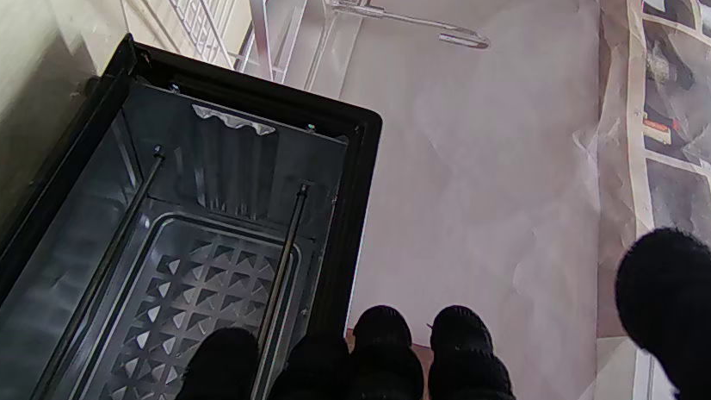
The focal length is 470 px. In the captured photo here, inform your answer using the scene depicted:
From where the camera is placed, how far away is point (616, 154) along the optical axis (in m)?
0.747

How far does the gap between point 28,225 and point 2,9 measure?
0.336 feet

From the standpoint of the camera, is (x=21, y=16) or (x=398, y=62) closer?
(x=21, y=16)

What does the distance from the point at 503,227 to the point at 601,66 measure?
376 millimetres

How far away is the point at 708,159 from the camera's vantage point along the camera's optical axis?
0.770 m

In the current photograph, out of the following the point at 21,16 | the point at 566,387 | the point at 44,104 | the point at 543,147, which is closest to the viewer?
the point at 21,16

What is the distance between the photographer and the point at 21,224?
23.9 cm

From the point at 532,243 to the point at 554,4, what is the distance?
0.467 m

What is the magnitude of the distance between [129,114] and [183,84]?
0.044 metres

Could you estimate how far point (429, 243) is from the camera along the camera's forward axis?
659mm

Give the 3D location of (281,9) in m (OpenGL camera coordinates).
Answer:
(-0.113, 0.297, -0.728)

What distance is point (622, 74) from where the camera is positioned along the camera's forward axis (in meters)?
0.801

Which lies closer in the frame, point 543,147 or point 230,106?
point 230,106

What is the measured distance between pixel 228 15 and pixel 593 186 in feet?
1.937

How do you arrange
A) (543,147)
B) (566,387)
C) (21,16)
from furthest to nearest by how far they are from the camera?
(543,147) > (566,387) > (21,16)

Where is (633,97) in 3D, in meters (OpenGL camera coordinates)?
(0.497, 0.181, -0.788)

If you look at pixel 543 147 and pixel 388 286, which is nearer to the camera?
pixel 388 286

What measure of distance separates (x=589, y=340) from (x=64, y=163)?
660 mm

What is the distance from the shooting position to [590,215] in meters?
0.709

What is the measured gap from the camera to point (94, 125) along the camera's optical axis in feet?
0.904

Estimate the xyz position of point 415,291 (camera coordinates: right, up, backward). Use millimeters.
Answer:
(81, -121, -632)

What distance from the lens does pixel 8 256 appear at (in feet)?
0.774

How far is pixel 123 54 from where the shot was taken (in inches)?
11.38
